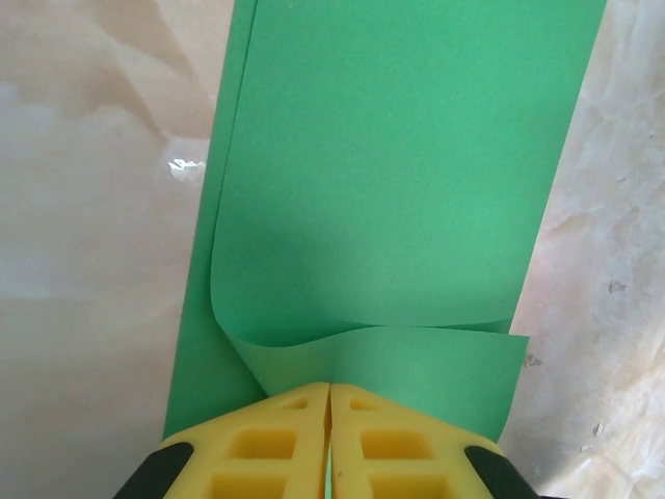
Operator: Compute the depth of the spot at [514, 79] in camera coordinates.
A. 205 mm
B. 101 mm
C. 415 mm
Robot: B.
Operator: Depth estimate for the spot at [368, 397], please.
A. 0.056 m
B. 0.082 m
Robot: B.
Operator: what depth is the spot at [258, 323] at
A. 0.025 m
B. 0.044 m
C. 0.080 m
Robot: C.
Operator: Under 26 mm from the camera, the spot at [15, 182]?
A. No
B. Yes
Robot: A.
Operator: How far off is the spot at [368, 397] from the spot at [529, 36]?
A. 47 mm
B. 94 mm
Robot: B.
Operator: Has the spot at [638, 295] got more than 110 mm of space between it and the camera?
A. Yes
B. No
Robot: A.
